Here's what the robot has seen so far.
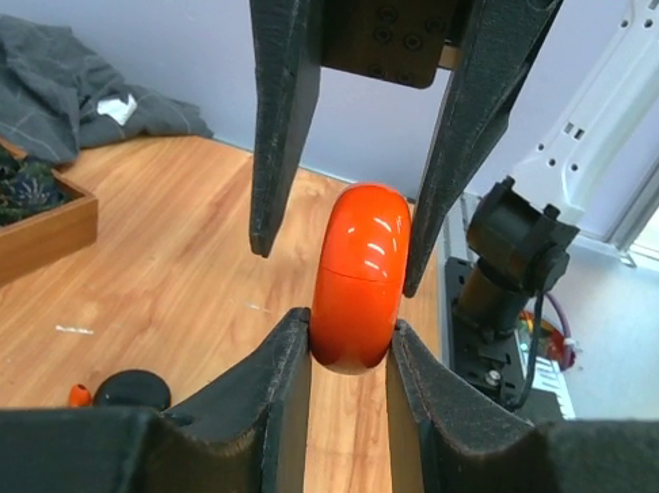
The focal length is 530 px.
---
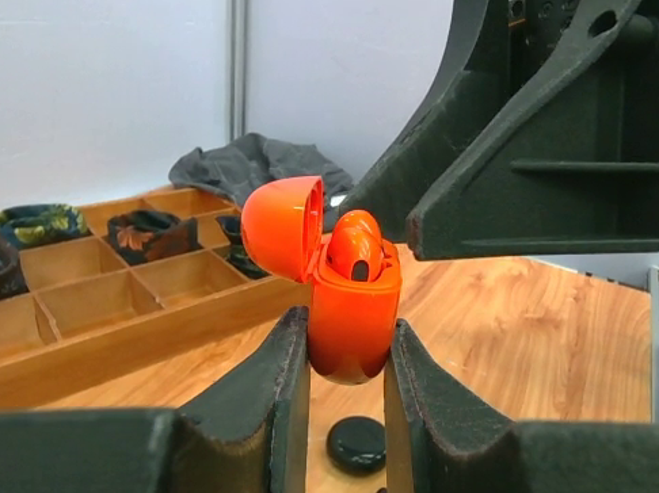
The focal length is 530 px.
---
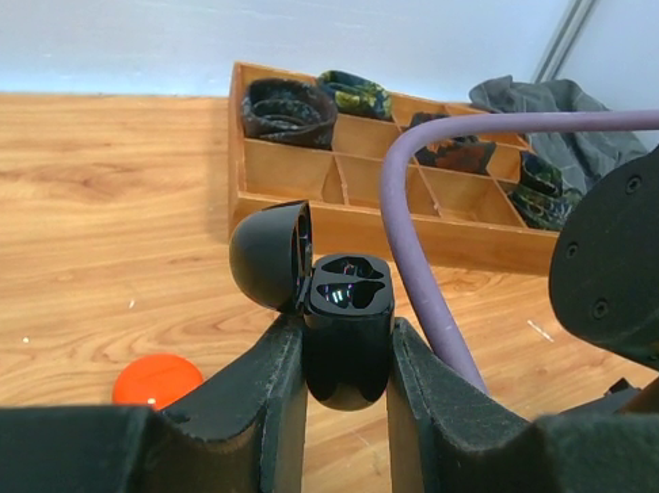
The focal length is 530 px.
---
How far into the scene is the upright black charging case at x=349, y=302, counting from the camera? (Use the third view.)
116mm
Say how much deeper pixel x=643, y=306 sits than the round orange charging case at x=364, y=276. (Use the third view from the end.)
551mm
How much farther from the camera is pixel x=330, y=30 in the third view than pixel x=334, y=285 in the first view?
555mm
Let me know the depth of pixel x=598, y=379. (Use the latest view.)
409mm
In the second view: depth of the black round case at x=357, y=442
376mm
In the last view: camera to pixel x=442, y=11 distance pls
732mm
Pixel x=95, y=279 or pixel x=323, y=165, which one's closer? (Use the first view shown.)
pixel x=95, y=279
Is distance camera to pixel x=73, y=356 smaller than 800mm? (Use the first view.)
yes
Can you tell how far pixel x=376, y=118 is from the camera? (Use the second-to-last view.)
865mm
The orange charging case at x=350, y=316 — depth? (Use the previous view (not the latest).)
112mm
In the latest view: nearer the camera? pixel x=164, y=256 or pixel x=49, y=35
pixel x=164, y=256
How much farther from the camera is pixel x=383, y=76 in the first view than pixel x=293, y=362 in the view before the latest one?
77mm
